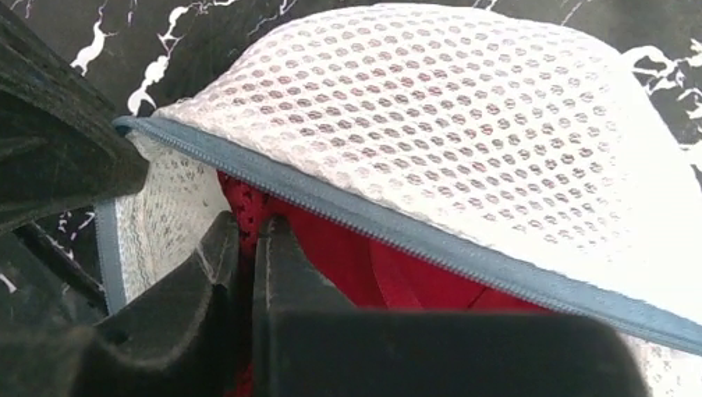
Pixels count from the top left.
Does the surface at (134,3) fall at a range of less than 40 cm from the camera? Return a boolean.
true
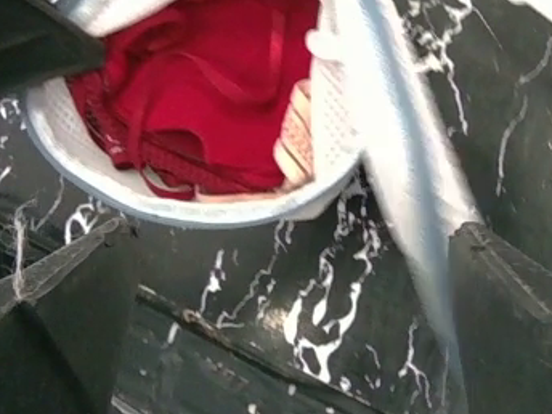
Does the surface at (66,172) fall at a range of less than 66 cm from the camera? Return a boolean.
true
